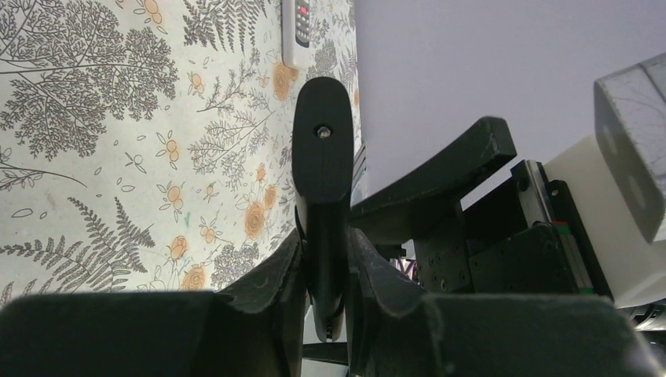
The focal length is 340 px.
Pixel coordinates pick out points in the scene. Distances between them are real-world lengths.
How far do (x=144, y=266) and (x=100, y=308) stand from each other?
0.785ft

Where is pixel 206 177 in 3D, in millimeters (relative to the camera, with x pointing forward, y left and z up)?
(297, 112, 13)

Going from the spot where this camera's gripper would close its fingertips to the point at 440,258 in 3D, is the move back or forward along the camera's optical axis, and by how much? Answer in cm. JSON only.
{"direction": "forward", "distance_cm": 3.4}

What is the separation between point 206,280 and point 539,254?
0.272 m

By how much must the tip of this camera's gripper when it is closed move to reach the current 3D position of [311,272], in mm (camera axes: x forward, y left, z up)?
(-44, 5, -6)

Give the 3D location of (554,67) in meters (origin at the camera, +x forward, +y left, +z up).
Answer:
(0.656, -0.432, 0.244)

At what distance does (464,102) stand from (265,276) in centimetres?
75.0

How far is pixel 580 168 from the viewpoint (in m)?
0.134

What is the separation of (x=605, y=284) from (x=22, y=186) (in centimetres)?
26.4

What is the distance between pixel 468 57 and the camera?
0.693 m

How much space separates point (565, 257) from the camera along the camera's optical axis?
121 mm

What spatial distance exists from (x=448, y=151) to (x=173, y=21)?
0.222 metres

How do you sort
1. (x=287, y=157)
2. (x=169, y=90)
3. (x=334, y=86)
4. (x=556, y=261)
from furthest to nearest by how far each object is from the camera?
(x=287, y=157) > (x=169, y=90) > (x=556, y=261) > (x=334, y=86)

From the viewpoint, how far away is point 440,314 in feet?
0.106

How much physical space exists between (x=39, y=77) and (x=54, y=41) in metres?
0.022

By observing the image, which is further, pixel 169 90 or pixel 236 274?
pixel 236 274

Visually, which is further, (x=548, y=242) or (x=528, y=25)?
(x=528, y=25)

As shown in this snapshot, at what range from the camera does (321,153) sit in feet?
0.256

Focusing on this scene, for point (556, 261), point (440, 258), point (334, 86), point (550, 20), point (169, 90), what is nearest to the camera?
point (334, 86)

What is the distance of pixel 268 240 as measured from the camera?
1.356 ft

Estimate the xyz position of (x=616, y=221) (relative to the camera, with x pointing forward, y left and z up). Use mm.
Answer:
(125, -105, -11)

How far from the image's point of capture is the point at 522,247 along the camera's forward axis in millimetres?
134

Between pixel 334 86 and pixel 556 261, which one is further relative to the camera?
pixel 556 261

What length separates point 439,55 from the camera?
0.707 m

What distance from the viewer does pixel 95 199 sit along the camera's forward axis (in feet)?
0.661

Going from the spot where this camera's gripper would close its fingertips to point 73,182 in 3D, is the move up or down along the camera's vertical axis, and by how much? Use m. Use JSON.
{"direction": "up", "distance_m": 0.024}

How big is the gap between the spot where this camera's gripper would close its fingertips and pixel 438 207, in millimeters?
59
